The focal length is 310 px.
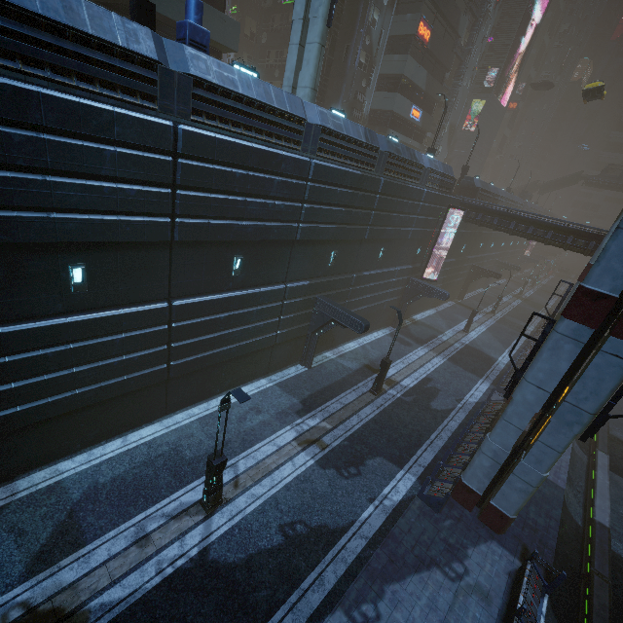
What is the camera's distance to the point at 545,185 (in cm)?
6625

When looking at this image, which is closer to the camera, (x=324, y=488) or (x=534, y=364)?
(x=534, y=364)

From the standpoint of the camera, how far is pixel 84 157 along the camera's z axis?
8133 mm

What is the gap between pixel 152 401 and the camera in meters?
13.5

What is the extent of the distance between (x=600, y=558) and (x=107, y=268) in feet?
73.3

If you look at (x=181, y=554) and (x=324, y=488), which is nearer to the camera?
(x=181, y=554)

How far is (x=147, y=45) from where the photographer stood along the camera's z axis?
8609 mm

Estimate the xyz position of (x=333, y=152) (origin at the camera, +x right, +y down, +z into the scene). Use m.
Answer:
(1.07, -7.80, 15.26)

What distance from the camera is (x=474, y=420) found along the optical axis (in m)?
17.2

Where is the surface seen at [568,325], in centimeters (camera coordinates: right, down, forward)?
(820, 45, 996)

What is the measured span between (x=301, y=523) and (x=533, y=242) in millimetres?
80028

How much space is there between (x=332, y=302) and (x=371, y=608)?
12848 millimetres

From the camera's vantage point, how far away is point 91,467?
456 inches

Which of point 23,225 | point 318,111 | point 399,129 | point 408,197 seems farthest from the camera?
point 399,129

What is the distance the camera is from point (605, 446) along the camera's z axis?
20297 mm

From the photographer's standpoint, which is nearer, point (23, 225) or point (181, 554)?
point (23, 225)

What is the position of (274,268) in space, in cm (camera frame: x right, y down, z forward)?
(-178, -212, 1521)

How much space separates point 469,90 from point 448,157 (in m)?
9.60

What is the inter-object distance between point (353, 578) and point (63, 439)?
11.3 m

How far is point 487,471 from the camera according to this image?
12484 mm

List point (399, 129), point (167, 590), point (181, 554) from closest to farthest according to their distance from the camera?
point (167, 590), point (181, 554), point (399, 129)

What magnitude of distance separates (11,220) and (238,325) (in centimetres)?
892

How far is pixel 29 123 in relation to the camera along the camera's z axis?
23.6 feet
